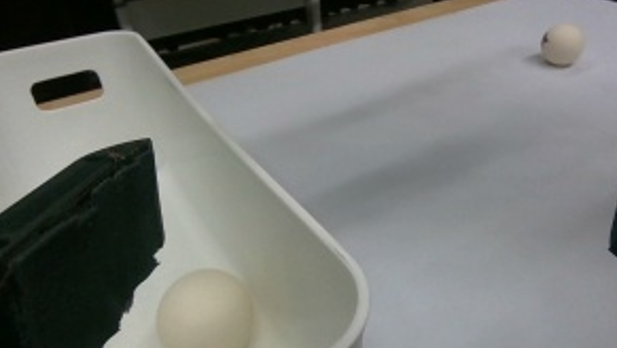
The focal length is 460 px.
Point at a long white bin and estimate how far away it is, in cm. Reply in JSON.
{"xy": [242, 232], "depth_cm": 19.9}
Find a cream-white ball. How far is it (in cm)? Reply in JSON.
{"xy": [204, 315], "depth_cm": 19.9}
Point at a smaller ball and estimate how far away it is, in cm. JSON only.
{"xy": [562, 39], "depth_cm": 44.2}
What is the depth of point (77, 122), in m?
0.305
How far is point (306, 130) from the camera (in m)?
0.375
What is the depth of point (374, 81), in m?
0.447
